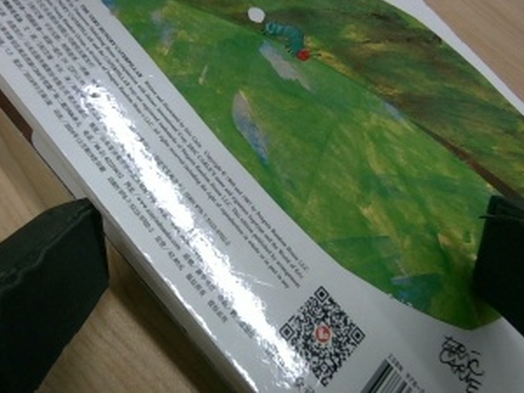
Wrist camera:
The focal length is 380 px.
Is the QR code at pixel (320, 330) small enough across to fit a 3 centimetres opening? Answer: yes
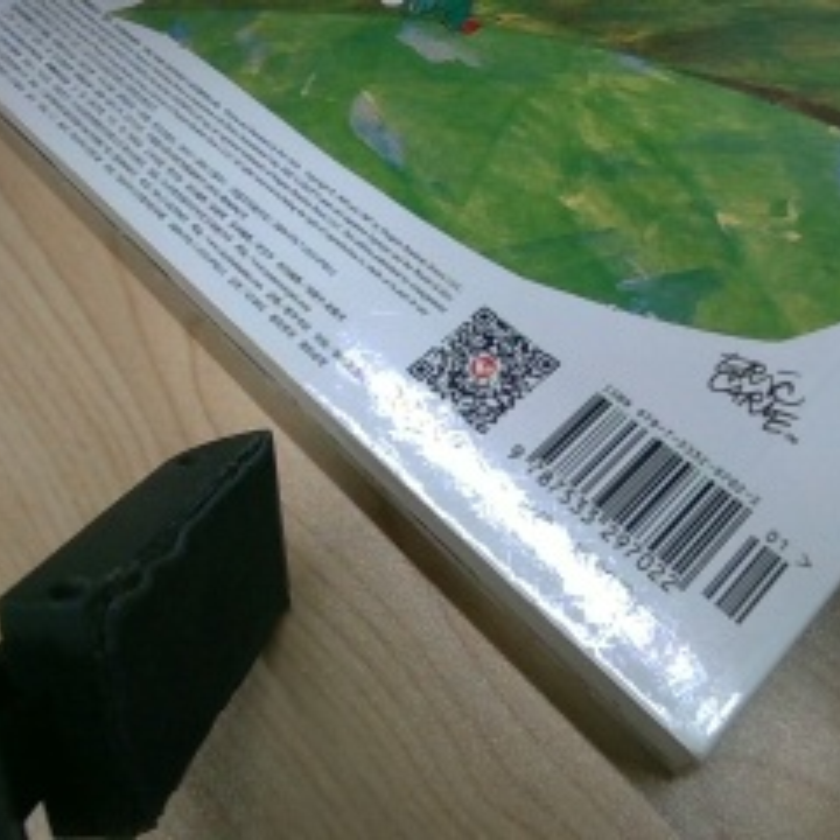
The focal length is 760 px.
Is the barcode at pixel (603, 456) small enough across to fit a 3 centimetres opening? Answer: yes
